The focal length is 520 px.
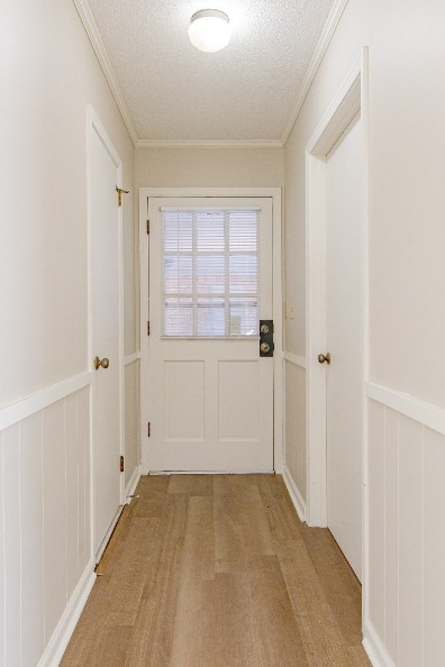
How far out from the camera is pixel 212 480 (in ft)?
11.8

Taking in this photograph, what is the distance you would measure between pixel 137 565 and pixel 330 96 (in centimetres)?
223

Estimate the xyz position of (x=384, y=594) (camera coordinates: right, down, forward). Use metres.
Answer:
(0.49, 0.79, 1.62)

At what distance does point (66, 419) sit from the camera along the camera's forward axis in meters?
1.83

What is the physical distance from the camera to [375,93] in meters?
1.66

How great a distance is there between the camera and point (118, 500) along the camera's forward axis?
2912 mm

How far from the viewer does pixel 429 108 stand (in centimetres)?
126

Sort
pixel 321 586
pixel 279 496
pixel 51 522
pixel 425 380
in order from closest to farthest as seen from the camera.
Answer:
pixel 425 380 < pixel 51 522 < pixel 321 586 < pixel 279 496

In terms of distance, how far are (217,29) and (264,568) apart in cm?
226

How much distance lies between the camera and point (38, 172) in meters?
1.54

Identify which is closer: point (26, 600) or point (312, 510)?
point (26, 600)

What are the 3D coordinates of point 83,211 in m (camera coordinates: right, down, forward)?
(-0.57, -0.50, 2.11)

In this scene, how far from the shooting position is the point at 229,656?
1704 millimetres

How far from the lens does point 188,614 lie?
1.95 metres

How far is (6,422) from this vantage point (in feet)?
4.11

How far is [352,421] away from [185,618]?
3.35ft

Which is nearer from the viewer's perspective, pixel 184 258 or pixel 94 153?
pixel 94 153

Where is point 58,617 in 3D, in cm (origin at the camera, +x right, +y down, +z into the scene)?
(-53, 92, 172)

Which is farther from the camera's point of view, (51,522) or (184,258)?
(184,258)

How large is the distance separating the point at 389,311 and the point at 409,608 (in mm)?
801

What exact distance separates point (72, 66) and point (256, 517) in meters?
2.37

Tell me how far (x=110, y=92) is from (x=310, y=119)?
107 centimetres

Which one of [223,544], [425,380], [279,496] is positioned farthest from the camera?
[279,496]
